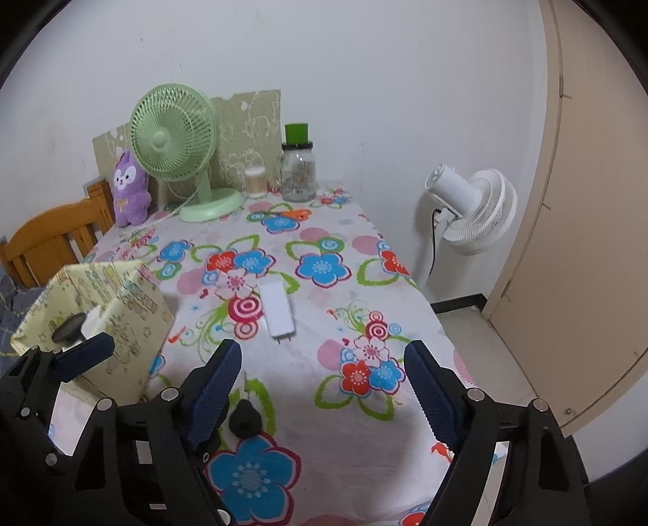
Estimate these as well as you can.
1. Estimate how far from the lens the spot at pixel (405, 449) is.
approximately 6.7 inches
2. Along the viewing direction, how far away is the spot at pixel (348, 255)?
approximately 15.7 inches
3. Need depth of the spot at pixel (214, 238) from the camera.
approximately 17.7 inches
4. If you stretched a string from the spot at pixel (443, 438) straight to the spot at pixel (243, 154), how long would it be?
approximately 28.0 inches
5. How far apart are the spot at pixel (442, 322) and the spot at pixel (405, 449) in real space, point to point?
approximately 46.7 inches
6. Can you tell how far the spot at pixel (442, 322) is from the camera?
approximately 47.5 inches
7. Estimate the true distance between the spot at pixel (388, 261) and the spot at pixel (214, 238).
approximately 12.8 inches
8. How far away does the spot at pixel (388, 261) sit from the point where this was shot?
approximately 15.2 inches
